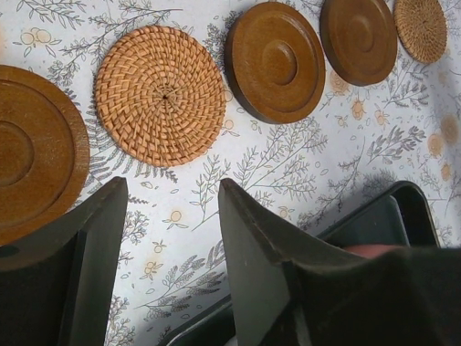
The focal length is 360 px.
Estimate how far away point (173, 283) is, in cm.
26.8
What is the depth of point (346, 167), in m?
0.359
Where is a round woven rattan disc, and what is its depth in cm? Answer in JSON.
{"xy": [161, 89], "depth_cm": 26.8}
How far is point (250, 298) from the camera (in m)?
0.089
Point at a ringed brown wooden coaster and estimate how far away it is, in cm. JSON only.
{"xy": [274, 57], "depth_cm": 31.9}
